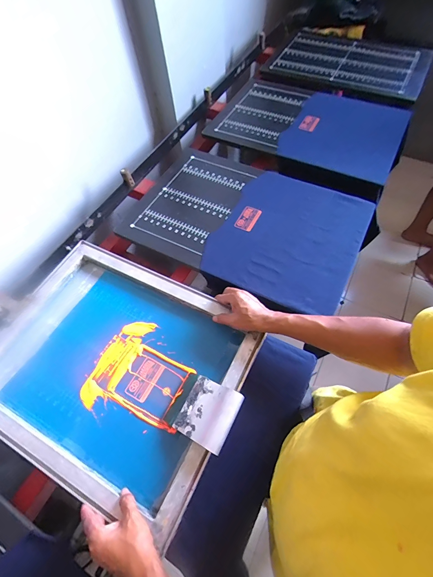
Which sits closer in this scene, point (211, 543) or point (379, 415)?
point (379, 415)

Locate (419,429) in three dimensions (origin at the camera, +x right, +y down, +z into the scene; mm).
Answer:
(166, 115, 234)

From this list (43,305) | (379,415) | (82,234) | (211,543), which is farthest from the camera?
(82,234)

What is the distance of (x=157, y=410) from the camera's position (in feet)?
1.765

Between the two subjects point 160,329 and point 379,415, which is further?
point 160,329

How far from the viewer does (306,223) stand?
2.409 ft

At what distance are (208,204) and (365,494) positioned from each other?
27.26 inches

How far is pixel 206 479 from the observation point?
1.693ft

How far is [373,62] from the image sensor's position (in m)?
1.013

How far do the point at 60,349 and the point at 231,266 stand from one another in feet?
1.377

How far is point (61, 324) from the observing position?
25.10 inches

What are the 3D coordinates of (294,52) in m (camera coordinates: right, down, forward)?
(0.301, -0.909, 1.100)

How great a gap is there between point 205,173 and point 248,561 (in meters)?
0.934

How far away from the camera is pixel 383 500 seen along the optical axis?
0.740 ft

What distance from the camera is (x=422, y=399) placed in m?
0.260

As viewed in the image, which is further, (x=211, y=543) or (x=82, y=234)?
(x=82, y=234)

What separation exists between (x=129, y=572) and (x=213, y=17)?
4.643 ft

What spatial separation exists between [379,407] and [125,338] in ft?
1.595

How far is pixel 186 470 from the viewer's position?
0.475 metres

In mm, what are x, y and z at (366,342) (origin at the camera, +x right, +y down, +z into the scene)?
(239, 86, 454)

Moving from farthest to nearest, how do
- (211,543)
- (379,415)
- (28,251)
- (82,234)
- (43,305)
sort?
(28,251), (82,234), (43,305), (211,543), (379,415)

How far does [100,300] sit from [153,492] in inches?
15.81

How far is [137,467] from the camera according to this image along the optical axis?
50.0 cm
